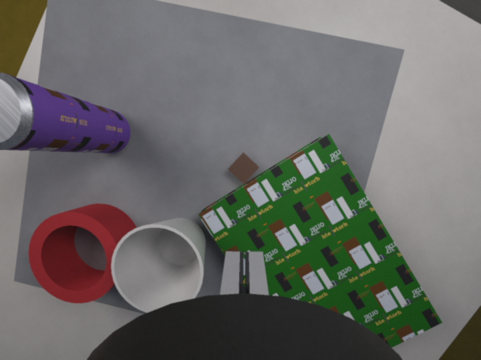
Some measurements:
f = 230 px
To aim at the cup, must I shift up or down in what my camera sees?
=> Down
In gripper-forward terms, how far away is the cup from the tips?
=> 14.4 centimeters
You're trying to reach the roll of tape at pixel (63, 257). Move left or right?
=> Left
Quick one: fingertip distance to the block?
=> 16.2 centimeters
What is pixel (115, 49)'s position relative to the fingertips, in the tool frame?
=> Left 15.7 centimeters, up 15.1 centimeters, forward 20.5 centimeters
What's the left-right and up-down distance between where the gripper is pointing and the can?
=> Left 14.5 centimeters, up 6.7 centimeters
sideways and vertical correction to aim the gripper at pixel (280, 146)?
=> Right 4.3 centimeters, up 3.7 centimeters
